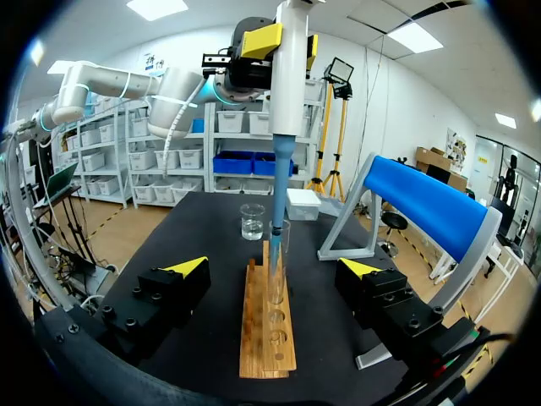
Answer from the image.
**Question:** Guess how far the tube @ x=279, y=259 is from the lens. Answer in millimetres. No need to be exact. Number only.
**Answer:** 178

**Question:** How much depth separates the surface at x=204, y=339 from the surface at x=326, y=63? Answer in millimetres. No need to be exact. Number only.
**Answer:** 1667

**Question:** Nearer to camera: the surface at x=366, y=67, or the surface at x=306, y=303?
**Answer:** surface at x=306, y=303

